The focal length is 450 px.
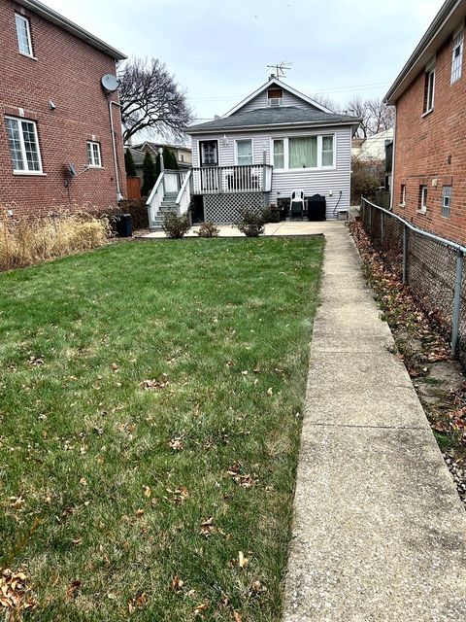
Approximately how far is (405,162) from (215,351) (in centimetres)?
1267

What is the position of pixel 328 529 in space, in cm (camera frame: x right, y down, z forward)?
(46, 106, 217)

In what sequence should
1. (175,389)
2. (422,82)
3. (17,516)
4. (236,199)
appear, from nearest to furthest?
(17,516)
(175,389)
(422,82)
(236,199)

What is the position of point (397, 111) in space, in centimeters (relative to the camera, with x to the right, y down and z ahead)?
(587, -712, 1595)

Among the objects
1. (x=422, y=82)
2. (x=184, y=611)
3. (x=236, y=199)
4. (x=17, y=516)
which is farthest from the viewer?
(x=236, y=199)

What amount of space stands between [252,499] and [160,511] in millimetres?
496

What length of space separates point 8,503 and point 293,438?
174 cm

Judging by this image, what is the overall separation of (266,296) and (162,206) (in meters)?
12.7

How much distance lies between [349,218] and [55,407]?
17904 mm

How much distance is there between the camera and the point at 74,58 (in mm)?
15742

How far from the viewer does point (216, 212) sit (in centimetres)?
1922

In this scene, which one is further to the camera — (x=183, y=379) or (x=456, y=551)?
(x=183, y=379)

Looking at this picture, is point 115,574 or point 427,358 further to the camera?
point 427,358

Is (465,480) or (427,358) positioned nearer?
(465,480)

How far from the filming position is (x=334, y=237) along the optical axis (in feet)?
43.5

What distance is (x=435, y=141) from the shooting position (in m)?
10.7

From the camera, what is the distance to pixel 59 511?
2396 millimetres

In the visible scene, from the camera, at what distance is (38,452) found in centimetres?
294

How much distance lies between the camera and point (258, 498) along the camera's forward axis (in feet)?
7.97

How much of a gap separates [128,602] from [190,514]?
0.55 metres

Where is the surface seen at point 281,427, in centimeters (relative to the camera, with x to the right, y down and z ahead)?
(34, 82, 314)

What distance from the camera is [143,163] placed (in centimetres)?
3556

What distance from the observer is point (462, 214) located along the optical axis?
8.64 m
